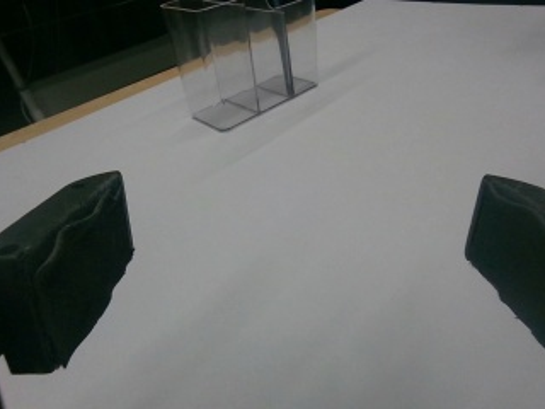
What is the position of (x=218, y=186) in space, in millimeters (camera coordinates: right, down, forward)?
(-39, -13, 269)

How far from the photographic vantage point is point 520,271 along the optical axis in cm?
7.6

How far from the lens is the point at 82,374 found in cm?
16.5

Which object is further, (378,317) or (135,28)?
(135,28)

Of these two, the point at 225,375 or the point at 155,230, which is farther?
the point at 155,230

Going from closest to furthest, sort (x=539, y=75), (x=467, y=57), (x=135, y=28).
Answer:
(x=539, y=75), (x=467, y=57), (x=135, y=28)

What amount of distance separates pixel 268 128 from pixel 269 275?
168mm

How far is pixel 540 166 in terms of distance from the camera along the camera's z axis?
0.798ft

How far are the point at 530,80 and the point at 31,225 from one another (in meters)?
0.41

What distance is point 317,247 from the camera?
0.685 feet

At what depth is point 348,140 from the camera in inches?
11.69

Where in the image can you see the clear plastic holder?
(244, 58)

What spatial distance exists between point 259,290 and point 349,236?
0.06 m

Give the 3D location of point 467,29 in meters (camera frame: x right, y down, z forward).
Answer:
(0.258, -0.231, 0.485)

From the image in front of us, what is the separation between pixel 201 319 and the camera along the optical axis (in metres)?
0.18

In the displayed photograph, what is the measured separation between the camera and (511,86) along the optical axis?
1.116ft

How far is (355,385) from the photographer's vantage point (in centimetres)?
14.8

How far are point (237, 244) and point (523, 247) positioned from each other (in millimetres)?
162
